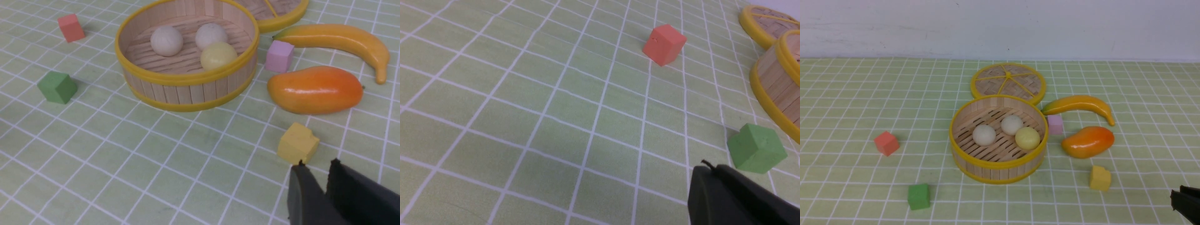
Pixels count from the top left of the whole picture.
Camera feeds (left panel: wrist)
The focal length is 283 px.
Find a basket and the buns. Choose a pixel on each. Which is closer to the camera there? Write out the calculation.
Basket: pixel (188, 90), depth ≈ 38.9 cm
Buns: pixel (167, 40), depth ≈ 45.0 cm
Compare the depths: 38.9 < 45.0
Answer: basket
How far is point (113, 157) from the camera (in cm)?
37.8
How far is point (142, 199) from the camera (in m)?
0.336
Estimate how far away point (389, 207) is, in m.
0.081
